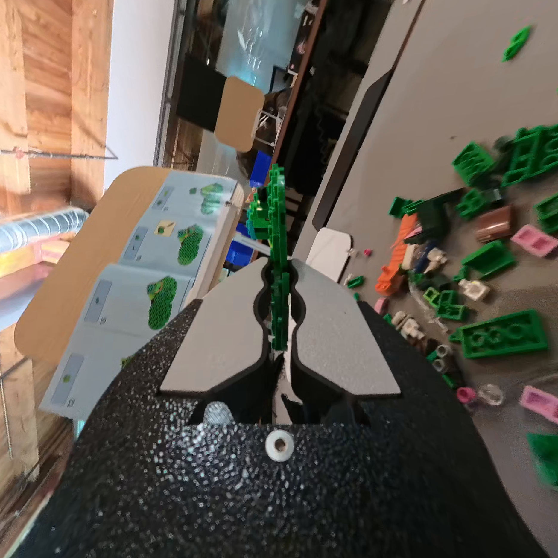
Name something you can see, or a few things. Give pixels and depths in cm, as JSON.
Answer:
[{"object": "green lego build", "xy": [277, 240], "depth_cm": 10.8}]

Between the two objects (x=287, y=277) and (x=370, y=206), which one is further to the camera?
(x=370, y=206)

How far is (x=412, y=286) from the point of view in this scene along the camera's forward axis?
16.8 cm

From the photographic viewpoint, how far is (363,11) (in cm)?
298.4

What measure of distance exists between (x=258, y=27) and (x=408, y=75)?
3917 millimetres

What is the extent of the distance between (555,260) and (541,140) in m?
0.060

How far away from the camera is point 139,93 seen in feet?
10.182

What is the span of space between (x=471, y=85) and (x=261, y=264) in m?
0.215

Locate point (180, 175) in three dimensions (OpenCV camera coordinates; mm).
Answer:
(-175, -183, 424)

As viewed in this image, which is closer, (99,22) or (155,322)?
(155,322)

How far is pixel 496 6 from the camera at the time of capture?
181 millimetres

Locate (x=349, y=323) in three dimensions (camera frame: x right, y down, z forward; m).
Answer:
(0.024, 0.016, 0.085)

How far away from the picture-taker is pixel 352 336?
80 mm

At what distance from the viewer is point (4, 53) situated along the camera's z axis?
1.915 m

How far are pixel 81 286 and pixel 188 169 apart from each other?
13.713 ft

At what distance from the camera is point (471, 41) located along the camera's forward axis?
19.7 cm

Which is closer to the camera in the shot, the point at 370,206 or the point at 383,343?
the point at 383,343

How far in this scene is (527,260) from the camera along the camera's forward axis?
112 mm
